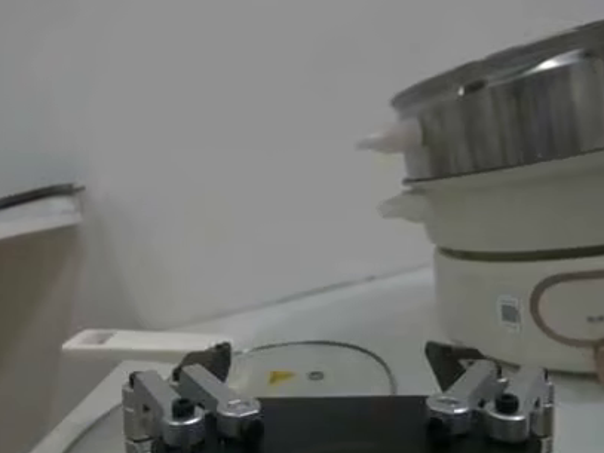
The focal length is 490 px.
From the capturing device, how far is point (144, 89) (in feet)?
2.366

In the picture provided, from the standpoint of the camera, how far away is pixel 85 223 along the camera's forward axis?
0.757m

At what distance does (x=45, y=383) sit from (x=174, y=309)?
0.852 ft

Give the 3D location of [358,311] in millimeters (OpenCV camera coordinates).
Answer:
(71, 106, 612)

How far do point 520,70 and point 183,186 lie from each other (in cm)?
54.3

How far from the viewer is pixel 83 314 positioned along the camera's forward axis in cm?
78.2

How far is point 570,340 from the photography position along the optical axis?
1.003 ft

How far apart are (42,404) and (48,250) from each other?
26.6 centimetres

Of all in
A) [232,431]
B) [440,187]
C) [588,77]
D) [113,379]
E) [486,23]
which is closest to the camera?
[232,431]

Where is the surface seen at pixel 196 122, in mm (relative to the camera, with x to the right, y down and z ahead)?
(-156, -153, 725)

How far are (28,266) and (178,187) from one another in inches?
10.93

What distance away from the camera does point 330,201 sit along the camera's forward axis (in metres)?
0.735

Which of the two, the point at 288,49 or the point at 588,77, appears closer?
the point at 588,77

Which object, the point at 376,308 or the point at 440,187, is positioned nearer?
the point at 440,187

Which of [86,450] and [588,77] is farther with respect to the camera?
[86,450]

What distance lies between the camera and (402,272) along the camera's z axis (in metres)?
0.735

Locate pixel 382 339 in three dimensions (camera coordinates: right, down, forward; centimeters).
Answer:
(8.3, 11.7, 50.2)

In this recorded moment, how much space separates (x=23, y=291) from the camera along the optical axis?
2.556ft

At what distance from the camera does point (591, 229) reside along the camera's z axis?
0.961ft

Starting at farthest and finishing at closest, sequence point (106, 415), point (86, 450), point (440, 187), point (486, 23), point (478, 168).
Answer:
point (486, 23), point (106, 415), point (86, 450), point (440, 187), point (478, 168)

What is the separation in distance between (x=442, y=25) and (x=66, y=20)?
543 mm

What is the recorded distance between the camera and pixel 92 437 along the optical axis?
0.434 metres

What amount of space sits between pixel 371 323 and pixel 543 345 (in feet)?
0.831
